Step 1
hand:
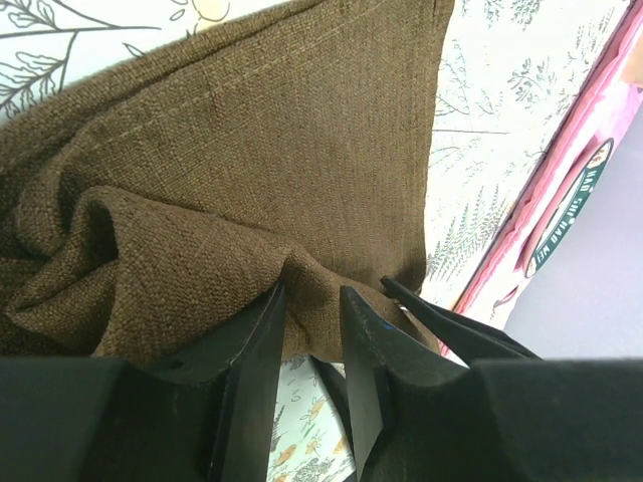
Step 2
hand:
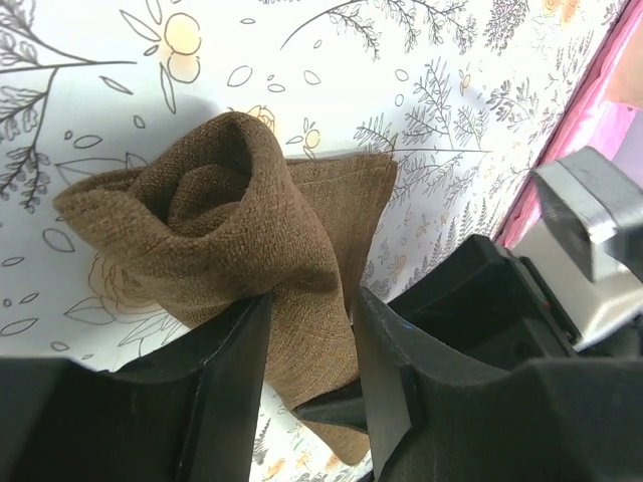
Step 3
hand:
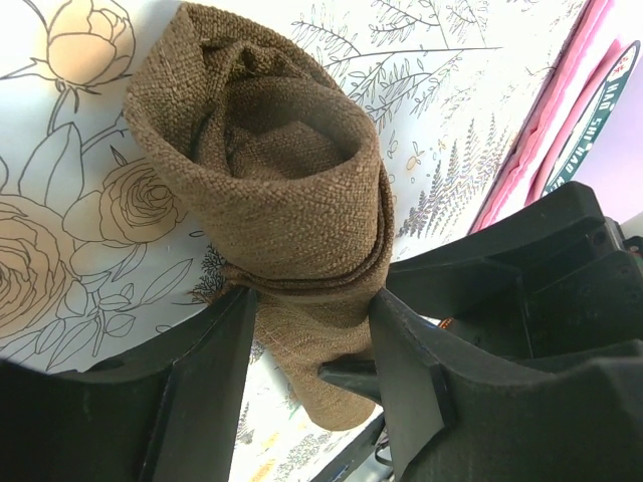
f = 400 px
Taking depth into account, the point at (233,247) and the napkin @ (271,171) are 2.3 centimetres apart.
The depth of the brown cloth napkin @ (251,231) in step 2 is 11.2 centimetres.
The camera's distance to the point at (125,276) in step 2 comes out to 12.6 centimetres.
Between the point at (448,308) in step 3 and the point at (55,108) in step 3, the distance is 19.2 centimetres.
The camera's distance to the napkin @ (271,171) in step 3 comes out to 10.8 centimetres.
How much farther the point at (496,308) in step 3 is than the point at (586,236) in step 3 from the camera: 3.5 centimetres.
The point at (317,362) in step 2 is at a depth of 17.9 centimetres.
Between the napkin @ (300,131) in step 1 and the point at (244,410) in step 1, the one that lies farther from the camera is the napkin @ (300,131) in step 1.
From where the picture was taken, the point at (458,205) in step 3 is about 31.0 centimetres away.
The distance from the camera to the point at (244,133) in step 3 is 10.8 centimetres.
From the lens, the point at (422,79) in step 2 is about 18.9 centimetres away.
